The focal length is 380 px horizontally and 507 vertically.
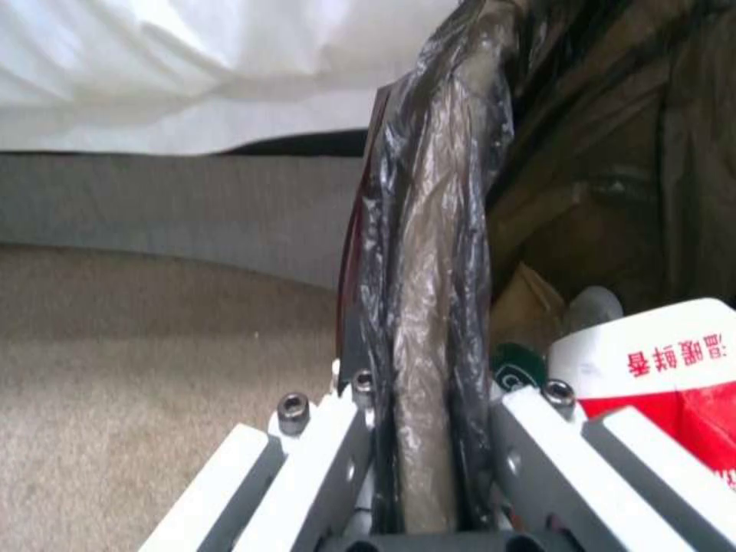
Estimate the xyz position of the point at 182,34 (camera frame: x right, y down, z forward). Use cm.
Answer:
(-12.6, -12.5, 25.3)

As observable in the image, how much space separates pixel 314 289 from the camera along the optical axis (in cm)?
54.6

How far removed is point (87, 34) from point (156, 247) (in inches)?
13.06

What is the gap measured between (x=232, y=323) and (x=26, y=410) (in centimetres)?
23.9

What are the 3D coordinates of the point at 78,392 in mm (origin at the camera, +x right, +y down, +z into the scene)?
(-348, 104, 445)

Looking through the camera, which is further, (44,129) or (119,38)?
(44,129)

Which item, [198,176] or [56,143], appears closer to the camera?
[56,143]

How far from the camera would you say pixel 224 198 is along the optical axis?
0.48m

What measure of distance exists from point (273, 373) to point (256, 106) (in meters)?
0.26

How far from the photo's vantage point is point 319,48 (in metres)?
0.28

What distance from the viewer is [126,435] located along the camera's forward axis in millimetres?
425

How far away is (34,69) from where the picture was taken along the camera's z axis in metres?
0.27

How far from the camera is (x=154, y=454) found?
1.363ft

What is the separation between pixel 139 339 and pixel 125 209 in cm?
13.5

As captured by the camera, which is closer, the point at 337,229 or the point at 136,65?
the point at 136,65

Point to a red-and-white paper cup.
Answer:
(658,369)

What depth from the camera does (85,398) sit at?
443 mm

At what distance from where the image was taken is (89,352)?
0.47 meters
